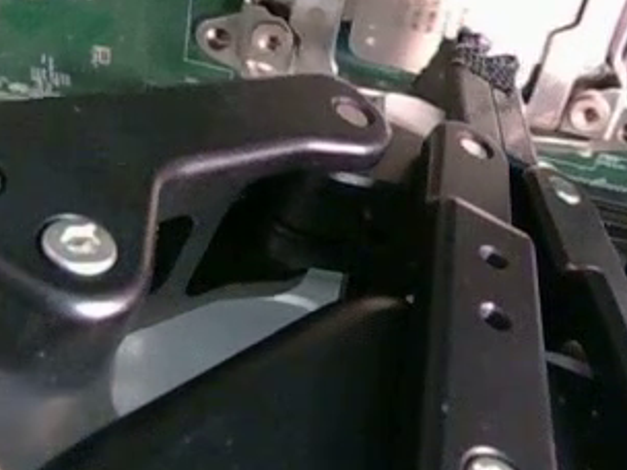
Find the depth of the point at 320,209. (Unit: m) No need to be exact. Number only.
0.11

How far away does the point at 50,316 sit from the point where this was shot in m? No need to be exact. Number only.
0.07

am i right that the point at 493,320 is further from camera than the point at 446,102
No.

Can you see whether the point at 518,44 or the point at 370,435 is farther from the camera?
point at 518,44

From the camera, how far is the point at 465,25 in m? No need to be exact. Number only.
0.16

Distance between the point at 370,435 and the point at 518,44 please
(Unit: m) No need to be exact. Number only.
0.11

